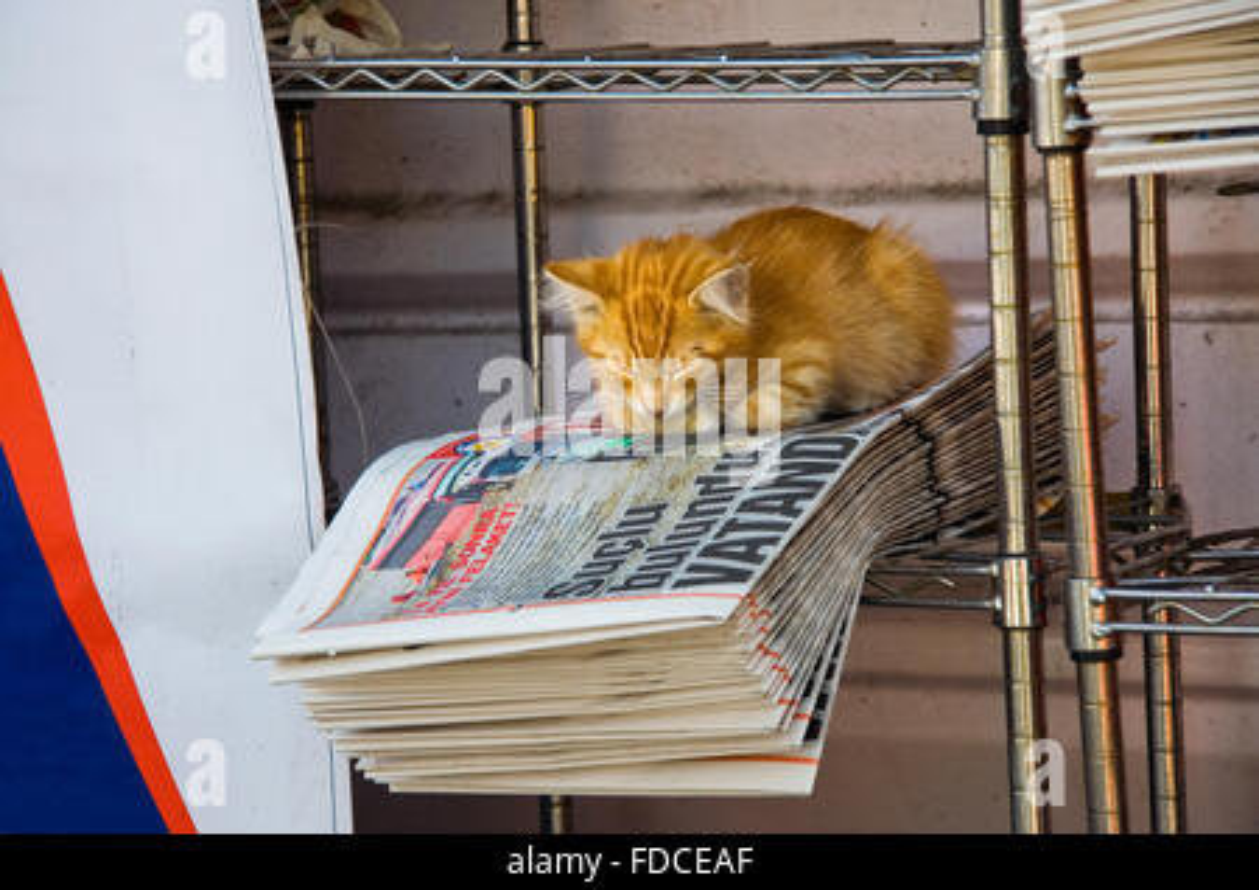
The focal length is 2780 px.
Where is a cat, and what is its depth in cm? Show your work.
Position in the image: (756, 314)
Opposite edges: (574, 328), (952, 312)
Apparent size = sqrt((952 - 574)^2 + (328 - 312)^2) = 378 px
True size ≈ 23.8 cm
Depth = focal length * true size / apparent size = 2780 * 23.8 / 378 = 175.0 cm
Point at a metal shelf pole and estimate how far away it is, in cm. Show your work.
Position in the image: (1081, 457)
Opposite edges: (1053, 71), (1109, 832)
Apparent size = sqrt((1109 - 1053)^2 + (832 - 71)^2) = 763 px
True size ≈ 41.2 cm
Depth = focal length * true size / apparent size = 2780 * 41.2 / 763 = 150.1 cm
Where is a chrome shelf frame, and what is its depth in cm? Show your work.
Position in the image: (647, 74)
Opposite edges: (272, 79), (977, 68)
Apparent size = sqrt((977 - 272)^2 + (79 - 68)^2) = 705 px
True size ≈ 40.2 cm
Depth = focal length * true size / apparent size = 2780 * 40.2 / 705 = 158.5 cm
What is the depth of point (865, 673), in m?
2.087
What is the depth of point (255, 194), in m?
1.566
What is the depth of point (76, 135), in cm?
157.6
